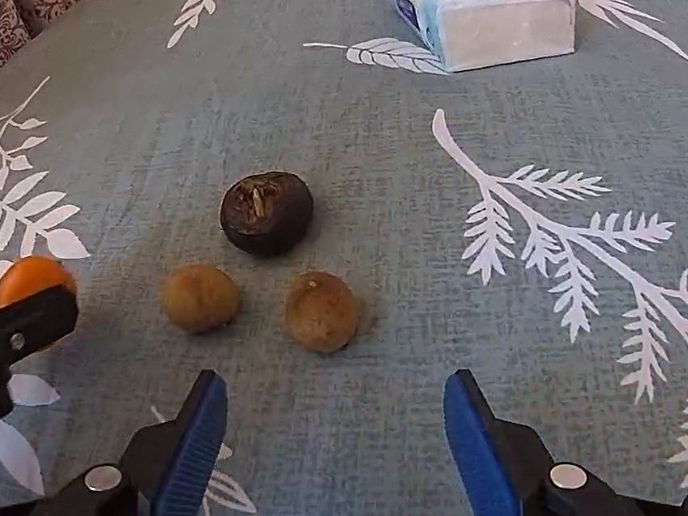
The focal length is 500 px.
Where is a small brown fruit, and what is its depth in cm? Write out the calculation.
Position in the image: (320, 301)
Edge pixels: (315, 351), (328, 274)
Span in pixels = √((328 - 315)² + (351 - 274)²) = 78 px
Physical span ≈ 2.6 cm
Depth = focal length · physical span / span in pixels = 500 · 2.6 / 78 = 16.7 cm
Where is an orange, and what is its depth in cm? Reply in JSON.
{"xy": [27, 276], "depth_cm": 16.6}
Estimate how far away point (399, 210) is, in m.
0.211
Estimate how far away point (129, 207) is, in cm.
24.9
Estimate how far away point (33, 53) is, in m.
0.444
